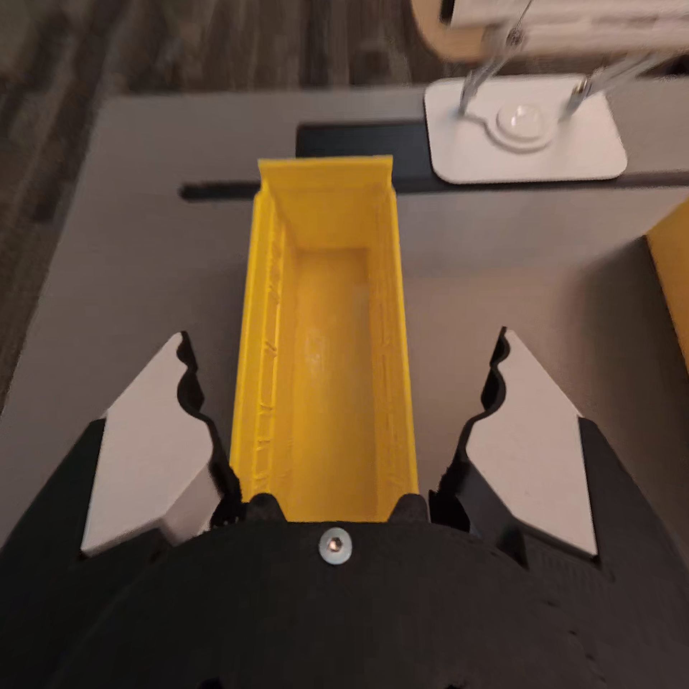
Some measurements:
Of the long yellow plastic bin seen at 320,335 and the surface at 20,176, which has the smaller depth? The long yellow plastic bin seen at 320,335.
Which is farther from the spot the photo was taken from, the surface at 643,194 or the surface at 178,27? The surface at 178,27.
The surface at 178,27 to the long yellow plastic bin seen at 320,335, how far? 2362 millimeters.
Looking at this photo, what's the depth of the surface at 505,437? 74 millimeters.
How far does the camera sit from the surface at 505,133? 350 millimeters.
I want to know how far the surface at 505,437 is from the surface at 643,194. 442 millimeters.
